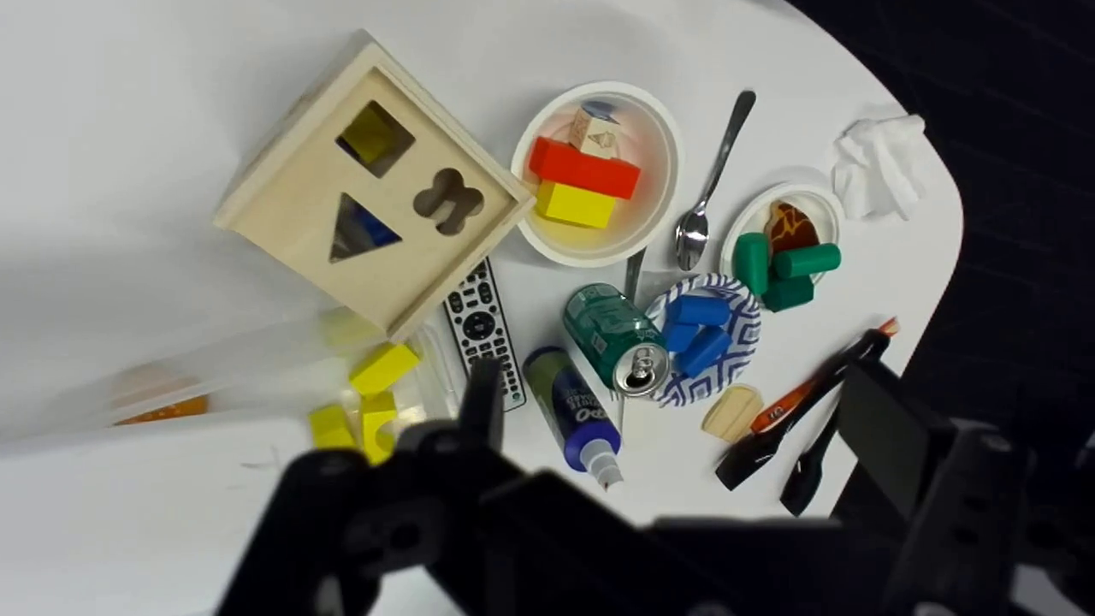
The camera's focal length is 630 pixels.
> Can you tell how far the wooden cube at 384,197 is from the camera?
In camera coordinates, the wooden cube at 384,197 has a depth of 15.1 in.
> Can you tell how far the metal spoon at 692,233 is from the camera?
In camera coordinates, the metal spoon at 692,233 has a depth of 23.8 in.
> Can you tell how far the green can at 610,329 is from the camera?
In camera coordinates, the green can at 610,329 has a depth of 21.2 in.
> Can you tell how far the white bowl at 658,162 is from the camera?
In camera coordinates, the white bowl at 658,162 has a depth of 21.1 in.
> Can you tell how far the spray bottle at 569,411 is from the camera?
In camera coordinates, the spray bottle at 569,411 has a depth of 21.1 in.
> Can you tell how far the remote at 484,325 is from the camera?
In camera coordinates, the remote at 484,325 has a depth of 22.8 in.
